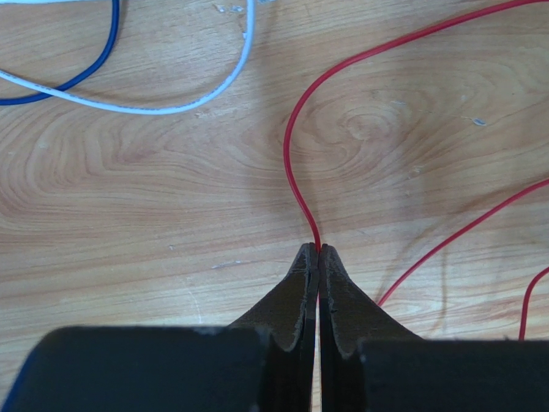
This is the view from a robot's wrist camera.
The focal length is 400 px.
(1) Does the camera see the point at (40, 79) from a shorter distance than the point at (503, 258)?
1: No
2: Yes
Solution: 2
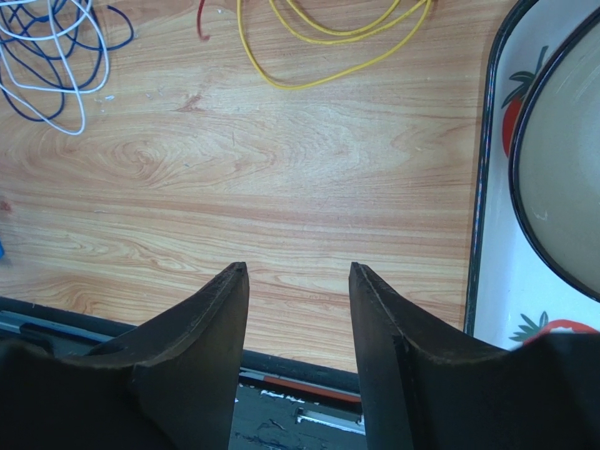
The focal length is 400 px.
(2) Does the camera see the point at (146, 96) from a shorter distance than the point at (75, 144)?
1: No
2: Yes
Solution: 2
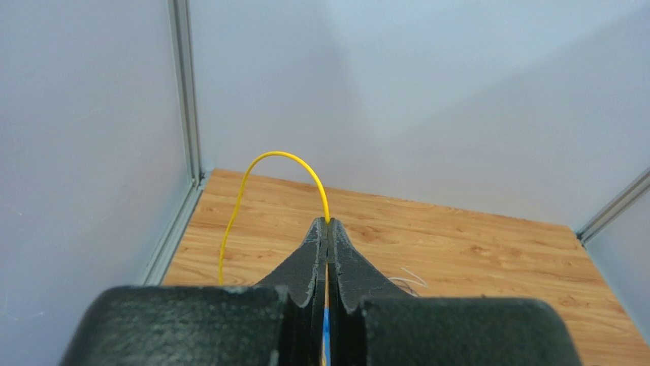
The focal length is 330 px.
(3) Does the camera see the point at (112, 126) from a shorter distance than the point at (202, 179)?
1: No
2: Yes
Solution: 2
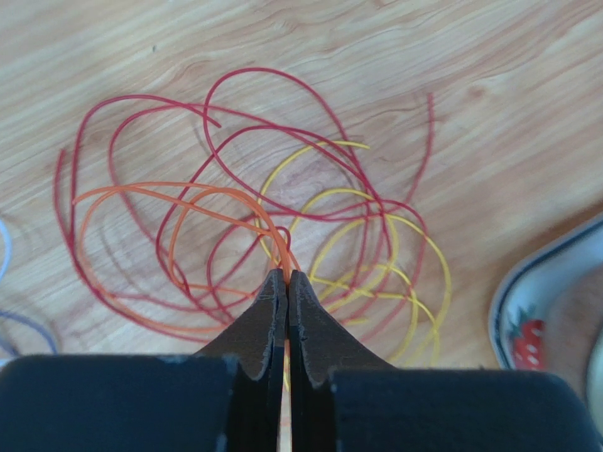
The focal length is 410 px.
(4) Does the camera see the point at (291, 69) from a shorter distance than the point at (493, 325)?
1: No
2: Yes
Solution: 2
